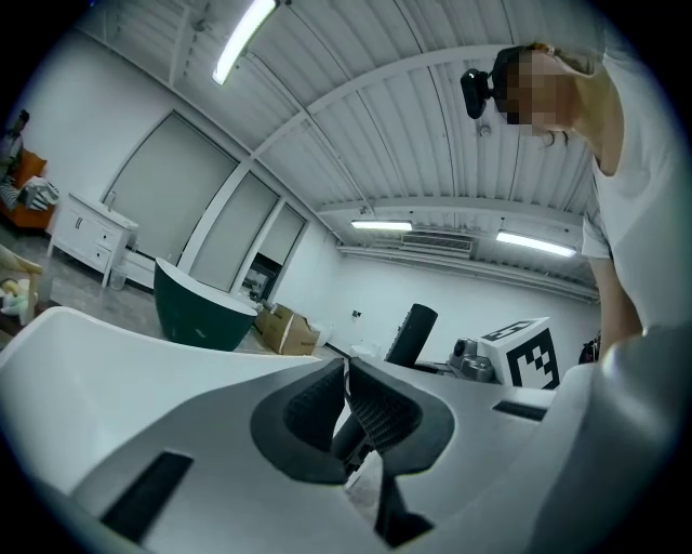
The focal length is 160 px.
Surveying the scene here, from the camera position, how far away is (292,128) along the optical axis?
68.22 inches

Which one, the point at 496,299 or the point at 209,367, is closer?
the point at 209,367

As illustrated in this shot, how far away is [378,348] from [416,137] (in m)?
3.357

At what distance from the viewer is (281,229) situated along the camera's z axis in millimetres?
3295

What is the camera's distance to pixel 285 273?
11.156 feet

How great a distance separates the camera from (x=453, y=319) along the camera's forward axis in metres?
2.716

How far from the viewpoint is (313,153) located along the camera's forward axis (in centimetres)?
211.1

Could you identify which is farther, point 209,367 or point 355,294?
point 355,294

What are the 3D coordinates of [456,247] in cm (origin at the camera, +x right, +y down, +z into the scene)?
(193.5, -51.0, 247.5)

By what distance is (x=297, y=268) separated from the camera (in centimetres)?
361.8

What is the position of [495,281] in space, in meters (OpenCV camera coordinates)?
(2.900, 0.099, 2.476)

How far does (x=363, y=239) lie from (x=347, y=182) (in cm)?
185.3

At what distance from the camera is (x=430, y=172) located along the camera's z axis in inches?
67.58

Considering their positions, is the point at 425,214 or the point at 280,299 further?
the point at 280,299

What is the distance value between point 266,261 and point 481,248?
430.5 cm

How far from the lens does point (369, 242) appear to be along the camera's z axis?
4.145 meters

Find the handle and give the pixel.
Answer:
(411, 333)

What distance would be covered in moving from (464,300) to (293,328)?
3.120 metres
